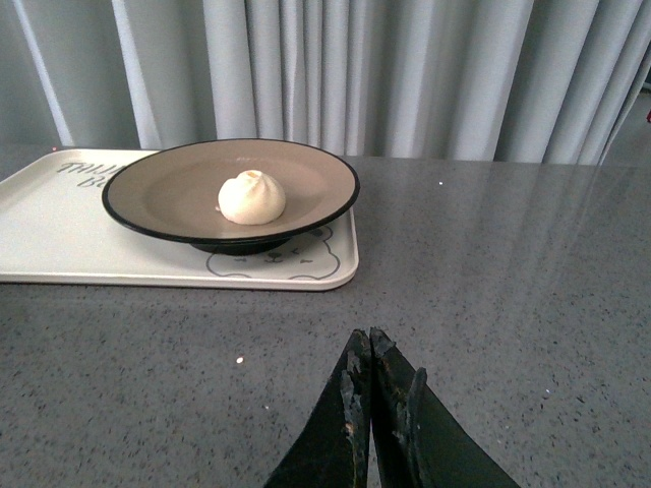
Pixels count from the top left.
Input: Test: the creamy-white bun width greater than 30 millimeters?
1) No
2) Yes
Output: 2) Yes
Input: Distance of the creamy-white bun from the lens?
1) 352 millimeters
2) 191 millimeters
3) 649 millimeters
Output: 1) 352 millimeters
Input: I need the actual distance from the black-rimmed tan plate @ column 164, row 194 to the grey speckled table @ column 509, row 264, not the on-screen one.
1) 332 millimeters
2) 227 millimeters
Output: 1) 332 millimeters
